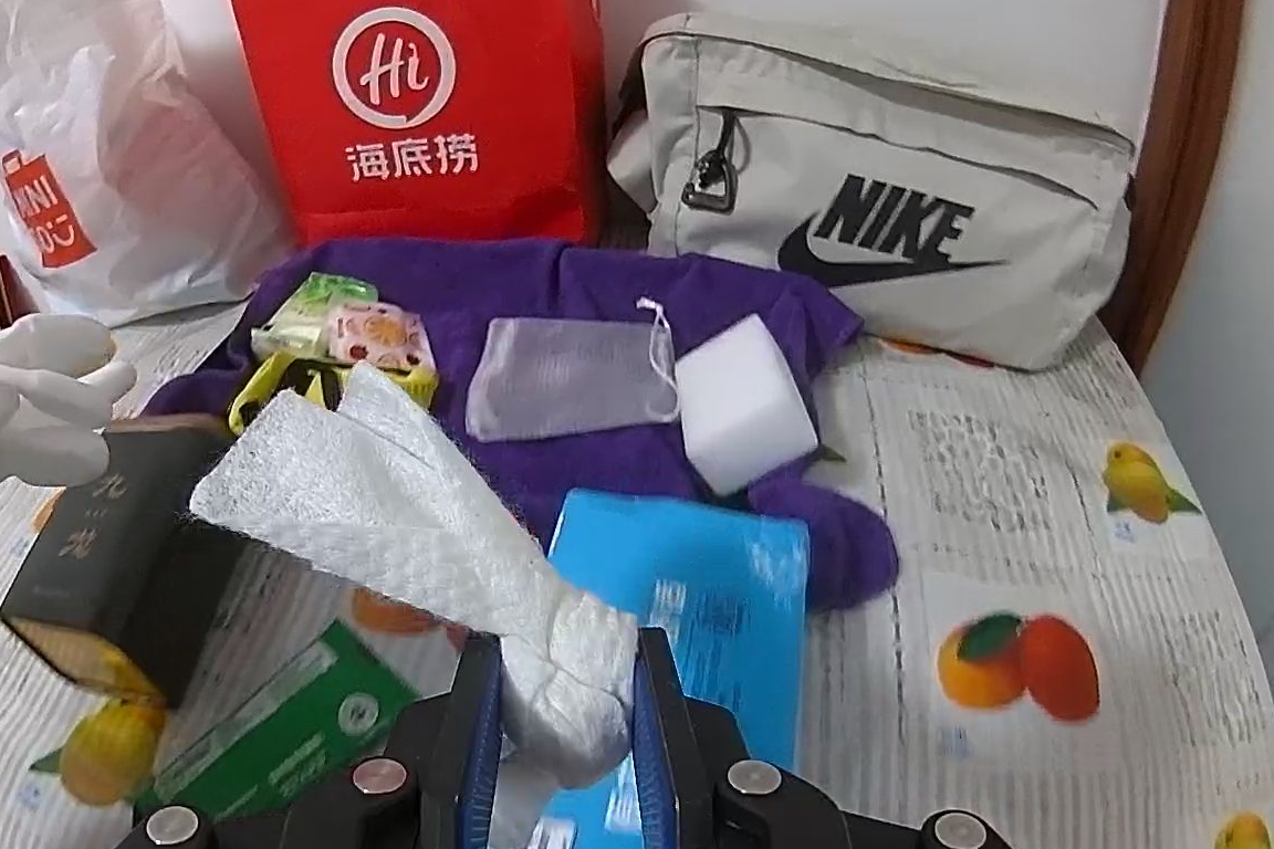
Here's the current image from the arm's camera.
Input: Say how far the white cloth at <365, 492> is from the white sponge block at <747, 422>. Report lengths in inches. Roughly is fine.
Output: 7 inches
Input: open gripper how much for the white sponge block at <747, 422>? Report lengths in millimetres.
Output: 54 millimetres
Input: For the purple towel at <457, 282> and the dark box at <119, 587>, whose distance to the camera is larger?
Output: the purple towel
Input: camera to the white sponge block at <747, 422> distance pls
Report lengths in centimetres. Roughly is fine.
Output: 27 centimetres
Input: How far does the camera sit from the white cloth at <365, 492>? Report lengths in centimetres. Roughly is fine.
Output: 11 centimetres
